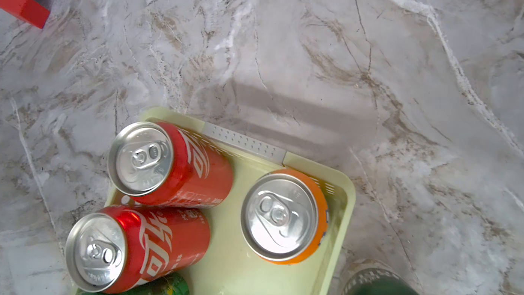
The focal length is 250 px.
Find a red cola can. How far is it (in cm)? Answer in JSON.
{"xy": [125, 246], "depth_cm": 18.5}
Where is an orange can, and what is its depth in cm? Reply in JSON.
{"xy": [284, 216], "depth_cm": 17.1}
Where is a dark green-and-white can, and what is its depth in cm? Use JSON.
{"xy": [376, 293], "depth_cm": 16.6}
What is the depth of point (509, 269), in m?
0.25
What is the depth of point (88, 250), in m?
0.19
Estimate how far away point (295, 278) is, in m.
0.28
